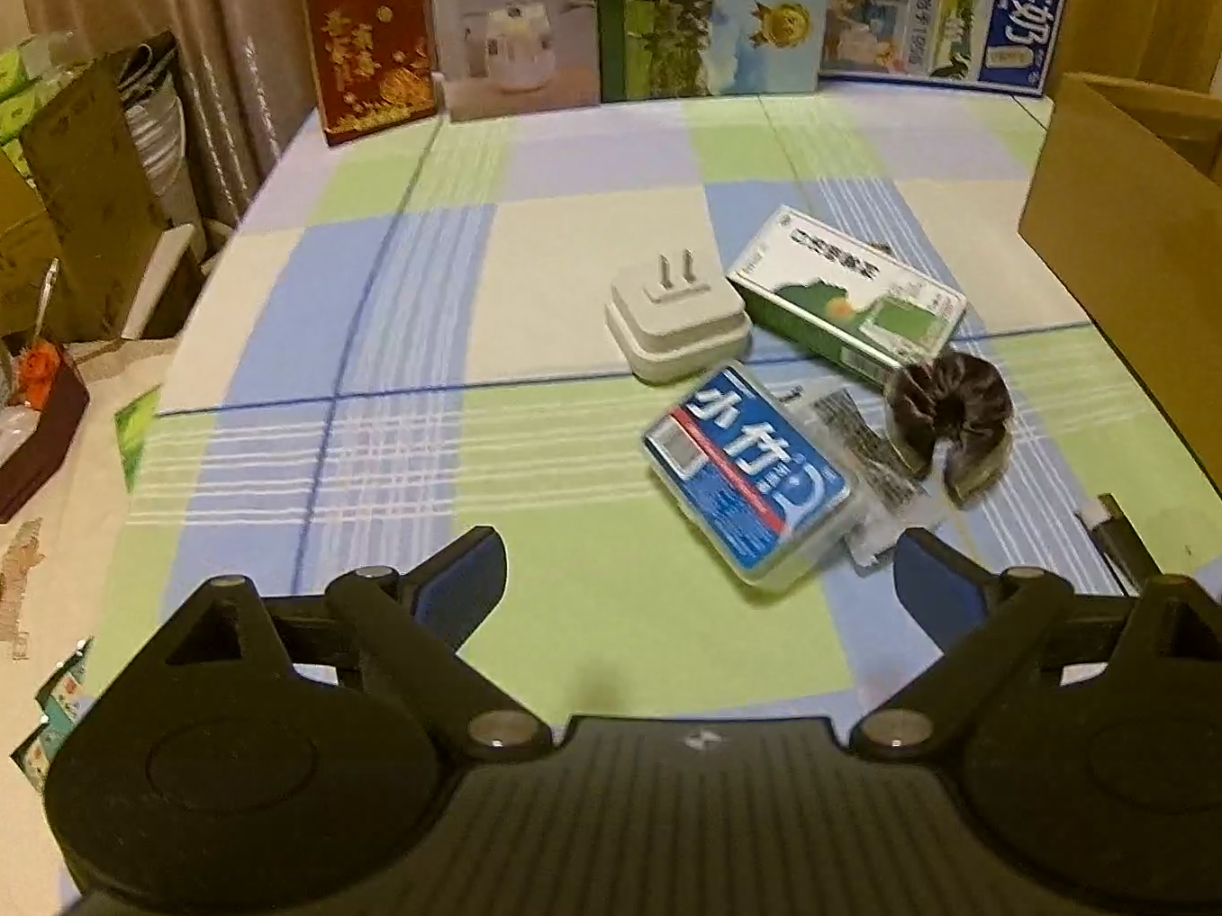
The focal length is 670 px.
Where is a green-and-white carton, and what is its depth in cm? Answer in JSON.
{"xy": [836, 295], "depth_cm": 32.5}
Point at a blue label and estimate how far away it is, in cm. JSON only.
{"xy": [755, 482], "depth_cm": 24.2}
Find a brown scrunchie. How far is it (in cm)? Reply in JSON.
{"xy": [955, 397], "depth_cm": 27.9}
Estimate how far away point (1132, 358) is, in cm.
34.1
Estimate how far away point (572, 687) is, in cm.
21.8
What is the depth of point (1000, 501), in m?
0.281
